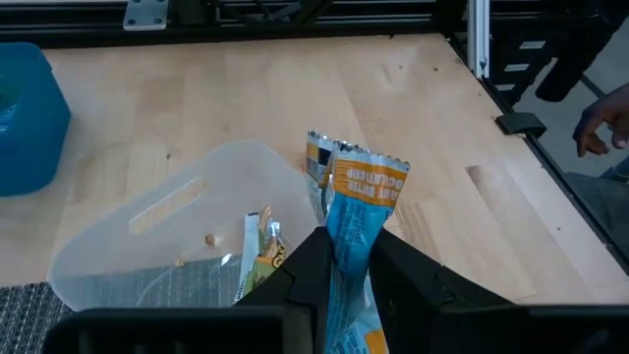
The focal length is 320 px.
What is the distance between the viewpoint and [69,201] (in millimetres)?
270

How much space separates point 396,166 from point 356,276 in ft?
0.11

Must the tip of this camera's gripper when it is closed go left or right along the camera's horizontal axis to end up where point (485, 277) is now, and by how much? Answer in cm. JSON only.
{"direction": "right", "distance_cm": 13.0}

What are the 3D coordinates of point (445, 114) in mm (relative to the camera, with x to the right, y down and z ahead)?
(154, -79, 380)

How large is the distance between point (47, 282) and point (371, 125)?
318 mm

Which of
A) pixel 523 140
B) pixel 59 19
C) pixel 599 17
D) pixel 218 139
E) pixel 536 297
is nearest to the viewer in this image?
pixel 536 297

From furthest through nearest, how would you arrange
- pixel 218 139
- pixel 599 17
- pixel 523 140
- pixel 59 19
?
pixel 599 17 > pixel 59 19 > pixel 523 140 > pixel 218 139

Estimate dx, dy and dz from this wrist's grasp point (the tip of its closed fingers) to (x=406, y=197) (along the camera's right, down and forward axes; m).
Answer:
(0.075, -0.003, 0.196)

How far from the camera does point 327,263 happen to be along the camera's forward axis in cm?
8.1

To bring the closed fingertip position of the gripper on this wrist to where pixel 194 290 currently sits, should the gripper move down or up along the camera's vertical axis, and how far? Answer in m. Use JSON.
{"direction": "down", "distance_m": 0.063}

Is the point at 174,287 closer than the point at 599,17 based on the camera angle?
Yes

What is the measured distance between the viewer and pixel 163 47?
0.40m

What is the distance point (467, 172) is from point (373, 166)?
27.8 centimetres

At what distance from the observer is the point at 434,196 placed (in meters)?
0.31

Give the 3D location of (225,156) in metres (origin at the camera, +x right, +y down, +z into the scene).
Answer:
(-0.064, -0.016, 0.224)

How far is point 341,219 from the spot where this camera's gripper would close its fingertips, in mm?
17

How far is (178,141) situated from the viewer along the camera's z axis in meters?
0.32

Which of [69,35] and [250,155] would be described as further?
[69,35]

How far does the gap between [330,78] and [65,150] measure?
0.29 meters

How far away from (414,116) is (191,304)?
300 mm

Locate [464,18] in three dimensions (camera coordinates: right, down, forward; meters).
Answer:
(0.216, -0.237, 0.462)

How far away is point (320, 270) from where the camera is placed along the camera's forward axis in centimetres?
7.3

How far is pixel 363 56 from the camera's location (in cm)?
43.4

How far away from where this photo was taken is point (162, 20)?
40.0cm

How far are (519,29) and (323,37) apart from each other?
0.32 metres

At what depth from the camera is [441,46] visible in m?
0.47

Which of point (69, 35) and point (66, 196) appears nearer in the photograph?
point (66, 196)
